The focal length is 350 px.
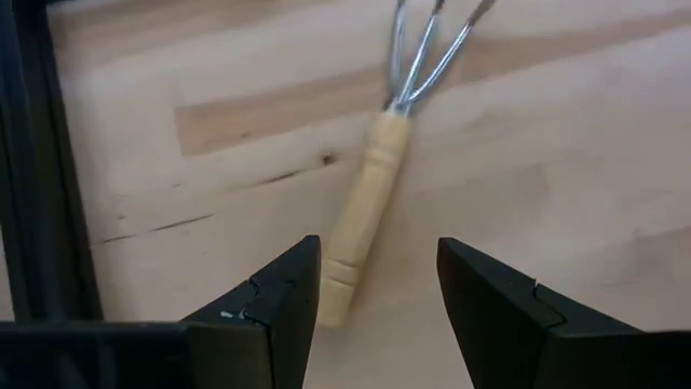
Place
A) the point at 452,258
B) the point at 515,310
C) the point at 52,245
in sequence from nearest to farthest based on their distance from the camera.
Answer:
1. the point at 515,310
2. the point at 452,258
3. the point at 52,245

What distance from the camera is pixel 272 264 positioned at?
0.08 meters

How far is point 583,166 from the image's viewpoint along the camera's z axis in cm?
15.4

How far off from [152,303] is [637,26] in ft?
0.83

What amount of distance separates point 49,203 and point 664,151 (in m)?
0.27

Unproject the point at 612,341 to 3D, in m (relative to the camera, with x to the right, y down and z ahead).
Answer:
(0.034, 0.019, 0.044)

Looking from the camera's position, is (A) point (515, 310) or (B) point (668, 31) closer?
(A) point (515, 310)

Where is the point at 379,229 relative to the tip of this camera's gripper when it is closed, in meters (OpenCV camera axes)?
(0.004, -0.005, 0.044)

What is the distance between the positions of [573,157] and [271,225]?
13.8 cm

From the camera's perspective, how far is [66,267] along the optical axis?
0.15m

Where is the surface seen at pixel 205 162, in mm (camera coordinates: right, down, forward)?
(-64, -16, 158)

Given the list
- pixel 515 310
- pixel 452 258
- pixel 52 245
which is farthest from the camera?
pixel 52 245

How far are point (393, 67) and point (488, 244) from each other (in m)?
0.09

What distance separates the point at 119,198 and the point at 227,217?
51mm

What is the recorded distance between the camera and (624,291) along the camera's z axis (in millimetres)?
147

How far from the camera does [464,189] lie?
0.507 ft

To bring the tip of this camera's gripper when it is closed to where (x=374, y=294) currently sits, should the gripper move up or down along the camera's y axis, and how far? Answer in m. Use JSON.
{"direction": "down", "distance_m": 0.023}

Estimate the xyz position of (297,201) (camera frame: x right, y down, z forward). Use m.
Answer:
(-0.022, 0.002, 0.155)

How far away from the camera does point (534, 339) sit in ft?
0.20

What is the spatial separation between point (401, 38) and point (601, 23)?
94 millimetres

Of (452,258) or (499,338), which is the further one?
(452,258)

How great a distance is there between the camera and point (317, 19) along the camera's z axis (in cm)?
16.4

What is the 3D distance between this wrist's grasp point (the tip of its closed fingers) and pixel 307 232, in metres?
0.05

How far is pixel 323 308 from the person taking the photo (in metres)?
0.14

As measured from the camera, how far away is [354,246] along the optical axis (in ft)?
0.47

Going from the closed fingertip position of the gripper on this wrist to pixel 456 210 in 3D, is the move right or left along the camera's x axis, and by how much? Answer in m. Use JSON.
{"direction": "right", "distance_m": 0.037}

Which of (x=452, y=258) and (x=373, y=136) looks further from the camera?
(x=373, y=136)
